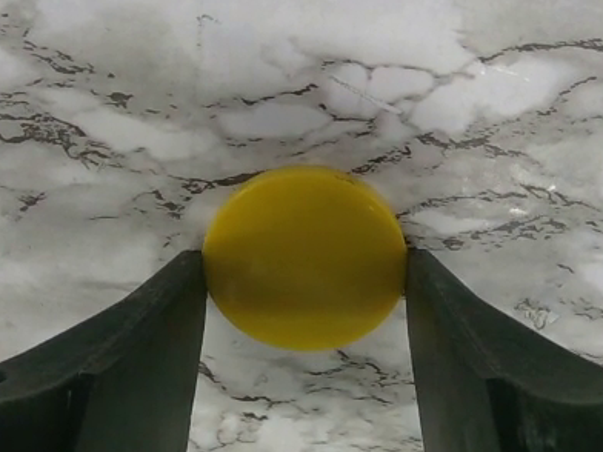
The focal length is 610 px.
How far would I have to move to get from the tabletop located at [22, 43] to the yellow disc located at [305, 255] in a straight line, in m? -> Looks like 0.079 metres.
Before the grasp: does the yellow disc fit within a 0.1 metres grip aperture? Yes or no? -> Yes.
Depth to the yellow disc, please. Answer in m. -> Its depth is about 0.142 metres.
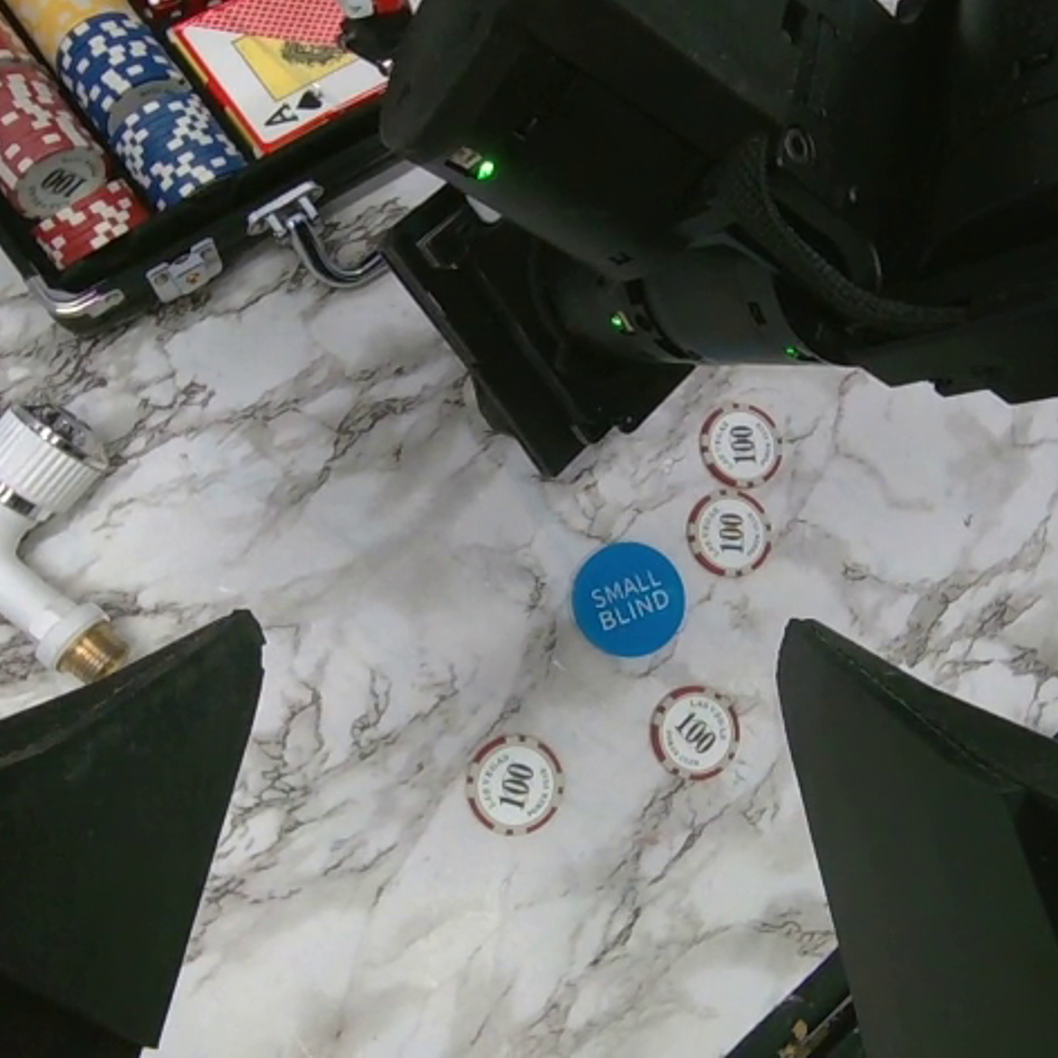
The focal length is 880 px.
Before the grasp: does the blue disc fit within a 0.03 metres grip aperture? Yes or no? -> No.
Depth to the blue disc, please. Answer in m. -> Its depth is about 0.383 metres.
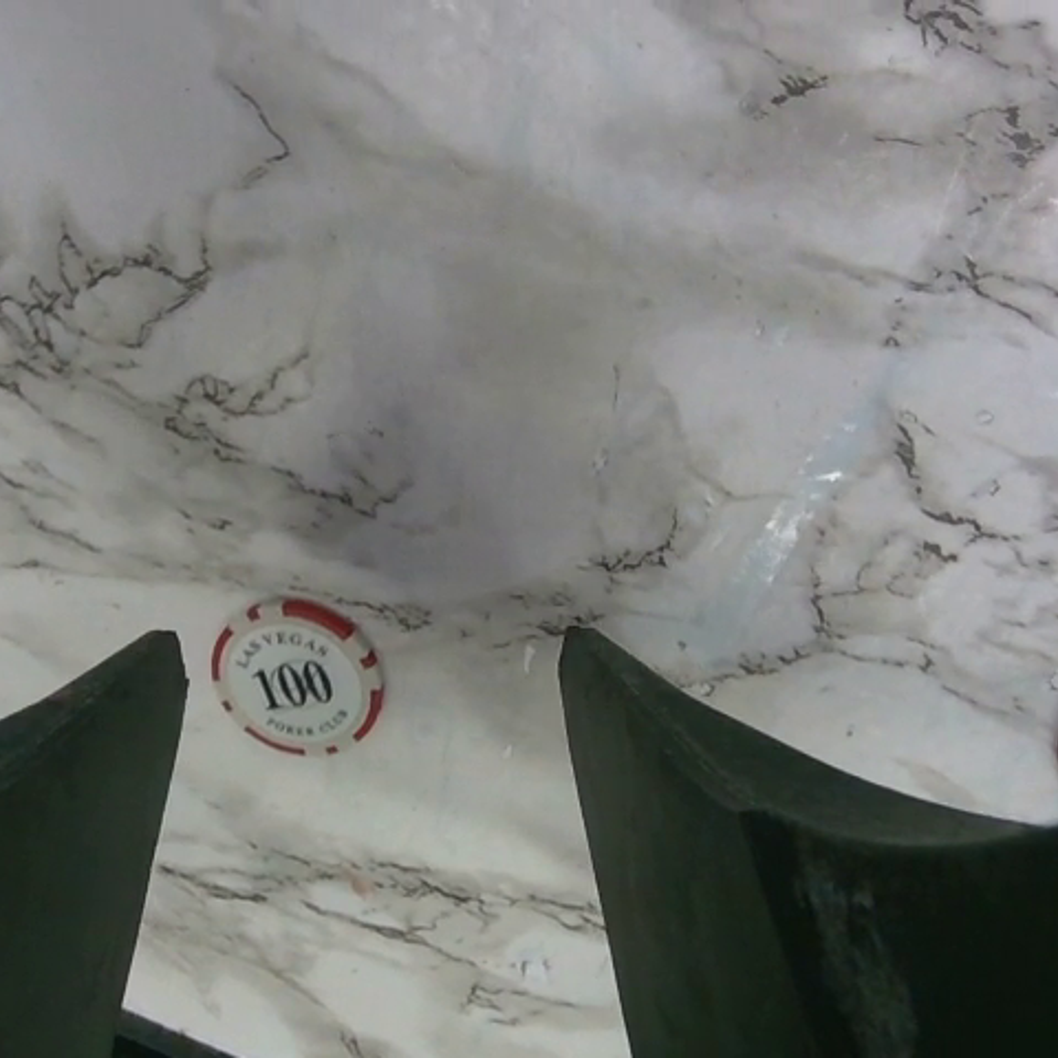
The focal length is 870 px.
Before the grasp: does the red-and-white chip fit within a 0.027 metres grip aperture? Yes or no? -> No.
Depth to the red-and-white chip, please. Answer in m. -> Its depth is about 0.198 metres.
